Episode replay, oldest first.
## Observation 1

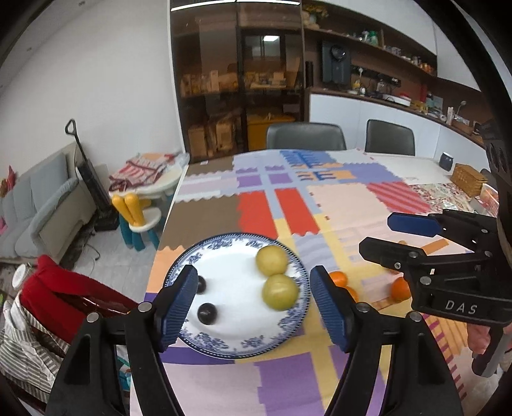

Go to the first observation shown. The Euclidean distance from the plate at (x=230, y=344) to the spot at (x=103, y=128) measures 75.1 in.
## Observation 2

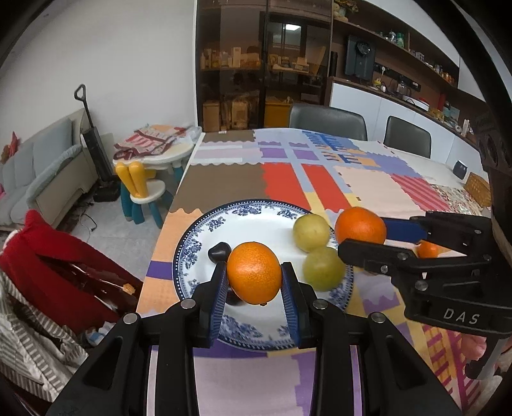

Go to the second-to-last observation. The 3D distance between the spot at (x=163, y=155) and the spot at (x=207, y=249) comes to 53.2 in.
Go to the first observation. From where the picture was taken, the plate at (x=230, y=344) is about 8.0 in away.
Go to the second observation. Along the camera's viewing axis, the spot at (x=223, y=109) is 47.3 in out.
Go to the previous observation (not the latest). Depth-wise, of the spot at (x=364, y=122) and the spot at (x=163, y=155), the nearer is the spot at (x=364, y=122).
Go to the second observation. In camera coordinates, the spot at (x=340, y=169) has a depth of 17.5 in.
